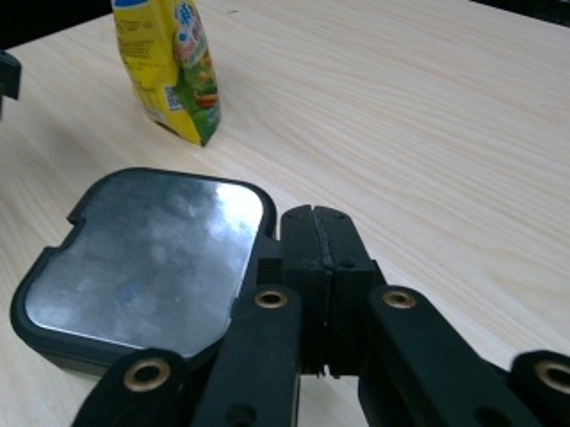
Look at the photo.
From the camera, how far is the lid seen at (145, 260)? In cm, please. Number only.
12.1
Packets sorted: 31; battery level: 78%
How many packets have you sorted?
31 packets
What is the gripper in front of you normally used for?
It is used to grasp and hold objects.
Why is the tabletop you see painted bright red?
The tabletop isn't red; it is a pale, light wood colour.
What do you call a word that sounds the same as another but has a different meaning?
It is called a homophone.
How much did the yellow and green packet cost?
The photo can't show that.
